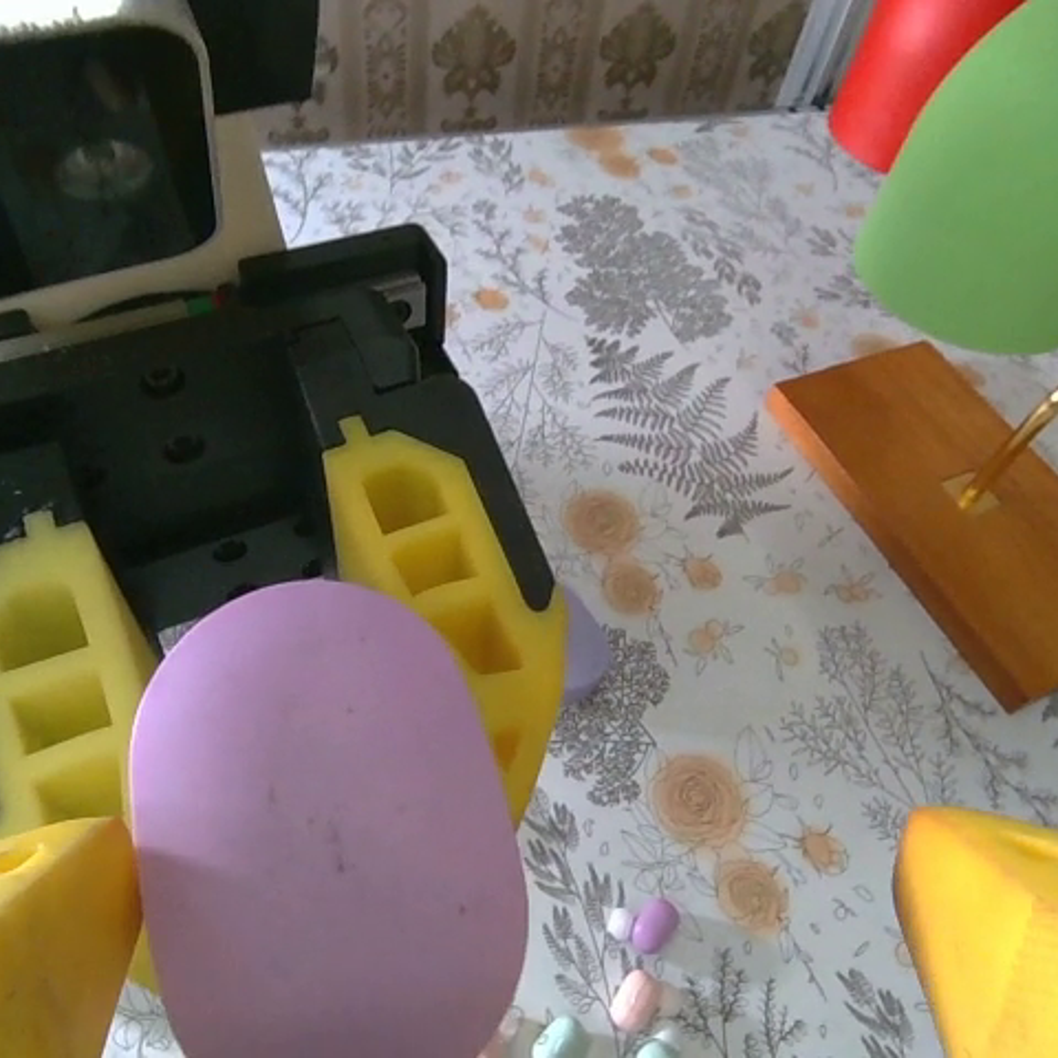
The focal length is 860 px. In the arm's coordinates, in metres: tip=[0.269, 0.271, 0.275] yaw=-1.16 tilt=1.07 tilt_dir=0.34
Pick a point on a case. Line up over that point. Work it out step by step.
Case: at (327, 838)
Going straight down, the gripper lands at: (519, 858)
Error right in the picture ≈ -0.021 m
Error up in the picture ≈ 0.002 m
Picture right, in the arm's axes = (cos(yaw), sin(yaw)) = (cos(-1.16), sin(-1.16)) = (0.399, -0.917)
Picture up, in the arm's axes = (-sin(yaw), cos(yaw)) = (0.917, 0.399)
Move = error right · picture right + error up · picture up = -0.021 · (0.399, -0.917) + 0.002 · (0.917, 0.399) = (-0.007, 0.020) m
Target = tip + move = (0.269, 0.271) + (-0.007, 0.020) = (0.262, 0.291) m
Length of the move = √((-0.007)² + 0.020²) = 0.021 m
Lined up to begin with (within 0.02 m)? 0.021 ≥ 0.02, so no
